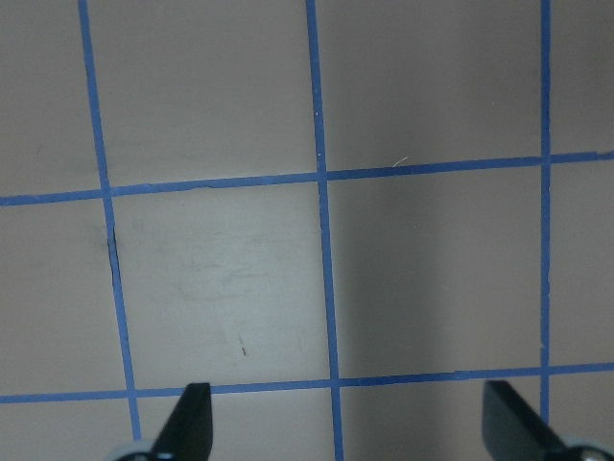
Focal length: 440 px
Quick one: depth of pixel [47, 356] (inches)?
about 20.5 in
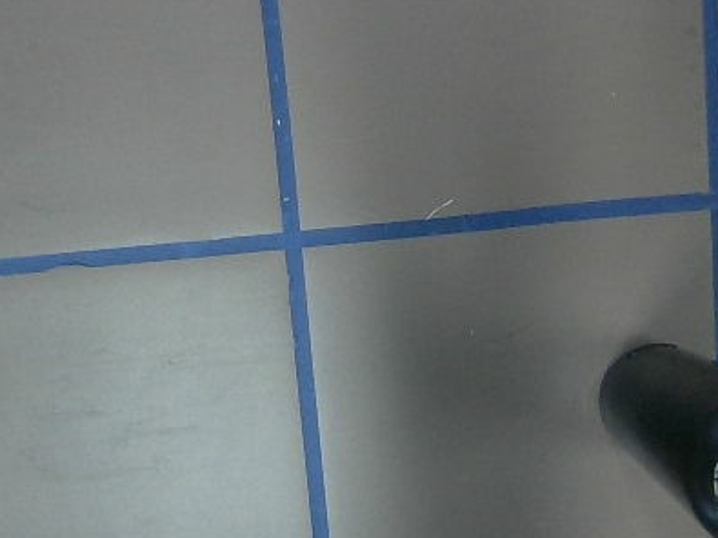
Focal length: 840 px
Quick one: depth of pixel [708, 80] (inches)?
about 18.8 in
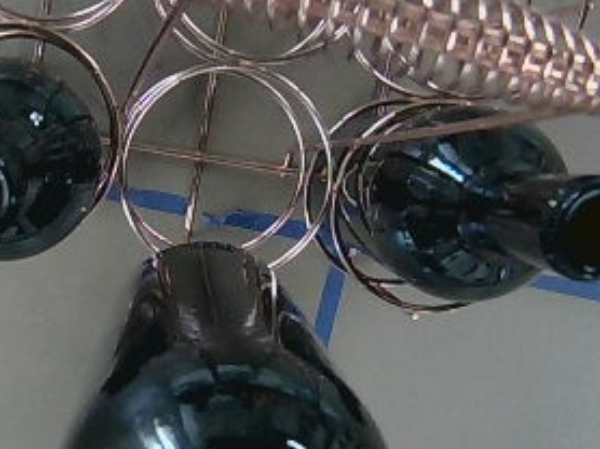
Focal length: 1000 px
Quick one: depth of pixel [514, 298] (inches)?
about 21.7 in
